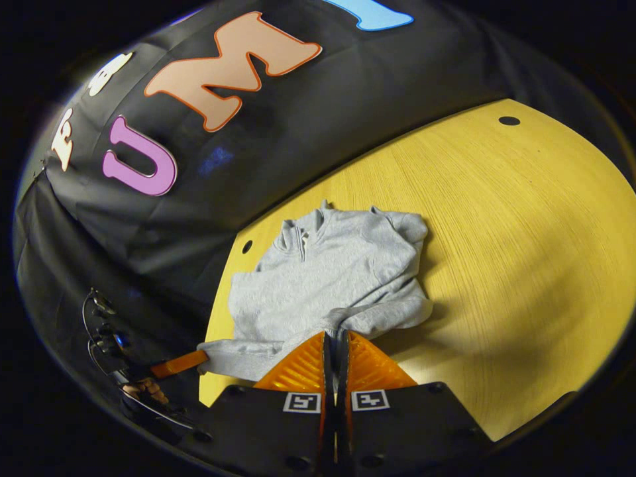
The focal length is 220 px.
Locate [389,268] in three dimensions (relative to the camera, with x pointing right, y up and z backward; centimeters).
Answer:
(7.9, -3.8, -22.3)

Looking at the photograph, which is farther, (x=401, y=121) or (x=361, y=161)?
(x=361, y=161)

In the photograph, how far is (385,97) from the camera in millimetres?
352

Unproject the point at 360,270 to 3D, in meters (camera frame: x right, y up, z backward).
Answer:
(0.053, -0.045, -0.258)

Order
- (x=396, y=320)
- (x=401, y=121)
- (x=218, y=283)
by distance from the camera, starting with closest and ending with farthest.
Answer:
(x=396, y=320) < (x=401, y=121) < (x=218, y=283)

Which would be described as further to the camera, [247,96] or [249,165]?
[249,165]

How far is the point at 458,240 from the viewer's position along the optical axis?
0.242m

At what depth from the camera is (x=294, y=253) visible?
0.425 metres

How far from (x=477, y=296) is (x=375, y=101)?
1.509 feet

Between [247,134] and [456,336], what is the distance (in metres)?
0.582

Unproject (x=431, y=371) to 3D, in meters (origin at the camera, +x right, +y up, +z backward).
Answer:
(0.122, -0.165, -0.165)

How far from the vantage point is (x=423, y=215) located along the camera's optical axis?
305 mm

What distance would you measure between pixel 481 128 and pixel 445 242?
0.363 metres

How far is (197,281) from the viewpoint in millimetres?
786

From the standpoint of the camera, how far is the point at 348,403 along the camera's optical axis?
2.35 inches

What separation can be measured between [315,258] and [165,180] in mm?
517

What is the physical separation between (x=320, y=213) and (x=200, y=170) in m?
0.368

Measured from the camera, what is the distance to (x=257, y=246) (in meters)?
0.608

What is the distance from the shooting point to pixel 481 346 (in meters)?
0.146

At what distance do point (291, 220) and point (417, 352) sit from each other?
16.72 inches

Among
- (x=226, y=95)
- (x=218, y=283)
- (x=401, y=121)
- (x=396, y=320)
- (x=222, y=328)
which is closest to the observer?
(x=396, y=320)

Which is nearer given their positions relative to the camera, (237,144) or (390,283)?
(390,283)

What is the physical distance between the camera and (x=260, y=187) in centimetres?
57.0
